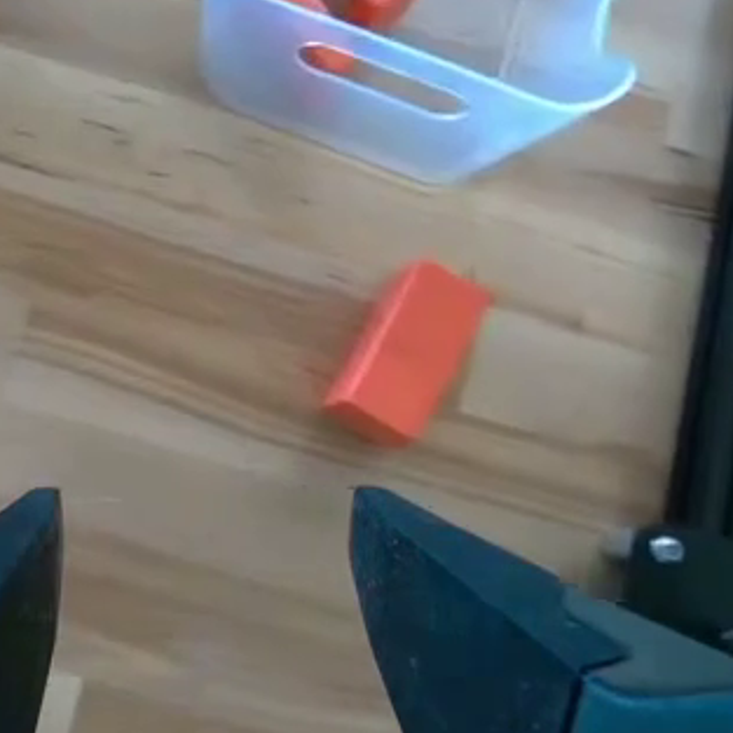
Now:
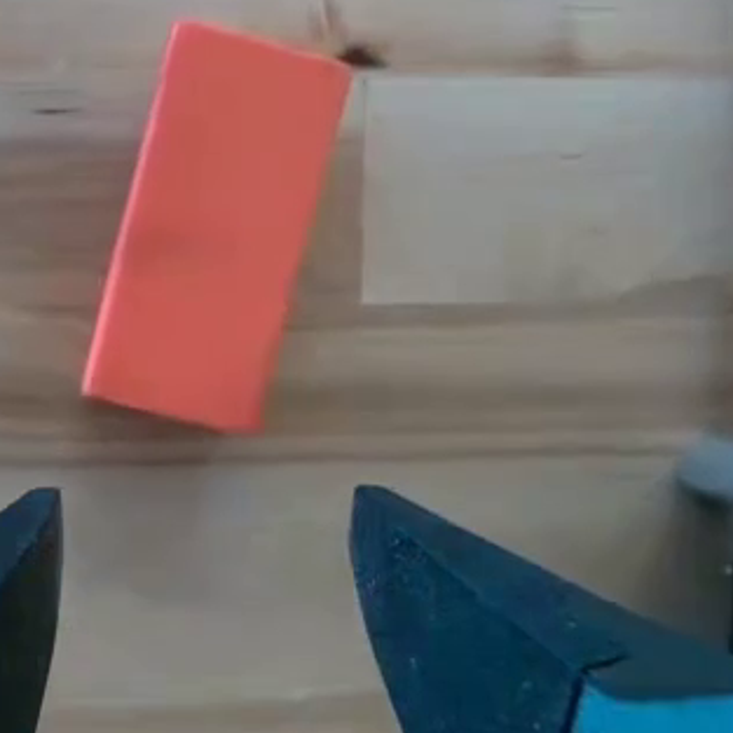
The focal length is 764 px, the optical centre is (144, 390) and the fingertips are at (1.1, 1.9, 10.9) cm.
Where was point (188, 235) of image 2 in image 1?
[408, 348]
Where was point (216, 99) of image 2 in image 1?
[433, 293]
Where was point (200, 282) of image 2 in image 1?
[408, 367]
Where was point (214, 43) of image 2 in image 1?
[435, 270]
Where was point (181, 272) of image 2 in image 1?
[402, 363]
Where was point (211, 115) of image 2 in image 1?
[429, 299]
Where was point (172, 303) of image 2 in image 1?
[394, 372]
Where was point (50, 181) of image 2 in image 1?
[324, 308]
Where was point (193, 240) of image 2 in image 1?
[409, 351]
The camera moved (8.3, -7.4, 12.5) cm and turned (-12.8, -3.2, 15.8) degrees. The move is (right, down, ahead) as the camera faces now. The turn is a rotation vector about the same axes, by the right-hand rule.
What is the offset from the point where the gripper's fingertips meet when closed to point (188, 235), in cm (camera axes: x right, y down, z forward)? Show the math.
Same point in image 1: (408, 348)
Lens distortion: small
With the camera's turn undone = (408, 348) rotated by (12.8, 3.2, -15.8) degrees = (423, 88)
Disparity in x = 423 − 188 = 235 px
Pixels from centre = 423 − 144 = 279 px
Depth = (focal length × move right − pixels from centre × move ahead) ÷ disparity = (764 × 8.3 − 279 × 12.5) ÷ 235 = (6341.2 − 3487.5) ÷ 235 = 2853.7 ÷ 235 = 12.1 cm
Right of the camera = (x − centre x) × depth ÷ focal length = (188 − 144) × 12.1 ÷ 764 = 0.7 cm
Down from the camera = (y − centre y) × depth ÷ focal length = (235 − 390) × 12.1 ÷ 764 = -2.5 cm
From the fingertips = (right, down, depth) − fingertips = (0.7, -2.5, 12.1) − (1.1, 1.9, 10.9) = (-0.4, -4.4, 1.2) cm
Between the fingers? no
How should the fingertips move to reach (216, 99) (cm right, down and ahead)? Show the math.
Same point in image 1: (433, 293)
Lens distortion: small
With the camera's turn undone = (433, 293) rotated by (12.8, 3.2, -15.8) degrees = (438, 18)
Disparity in x = 438 − 216 = 222 px
Pixels from centre = 438 − 144 = 294 px
Depth = (focal length × move right − pixels from centre × move ahead) ÷ disparity = (764 × 8.3 − 294 × 12.5) ÷ 222 = (6341.2 − 3675) ÷ 222 = 2666.2 ÷ 222 = 12.0 cm
Right of the camera = (x − centre x) × depth ÷ focal length = (216 − 144) × 12.0 ÷ 764 = 1.1 cm
Down from the camera = (y − centre y) × depth ÷ focal length = (99 − 390) × 12.0 ÷ 764 = -4.6 cm
From the fingertips = (right, down, depth) − fingertips = (1.1, -4.6, 12.0) − (1.1, 1.9, 10.9) = (0.0, -6.5, 1.1) cm
Between the fingers? no
